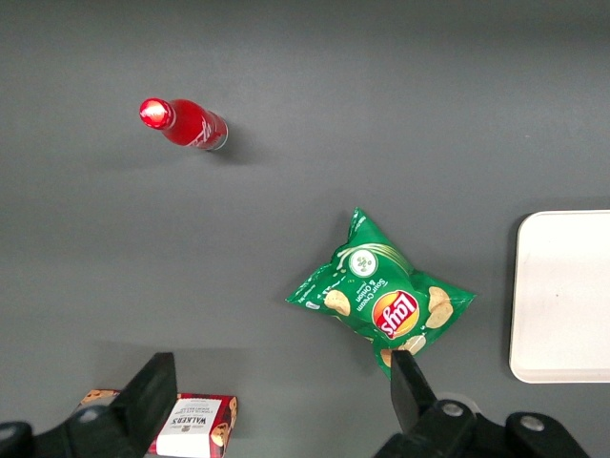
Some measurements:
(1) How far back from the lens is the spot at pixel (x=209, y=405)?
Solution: 59.9 centimetres
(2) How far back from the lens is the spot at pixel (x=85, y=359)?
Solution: 62.5 centimetres
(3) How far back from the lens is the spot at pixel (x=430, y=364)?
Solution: 62.4 centimetres
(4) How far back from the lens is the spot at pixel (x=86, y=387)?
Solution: 63.3 centimetres
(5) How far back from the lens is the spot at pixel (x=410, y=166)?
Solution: 56.7 centimetres
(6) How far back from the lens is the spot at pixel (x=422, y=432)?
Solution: 9.4 centimetres
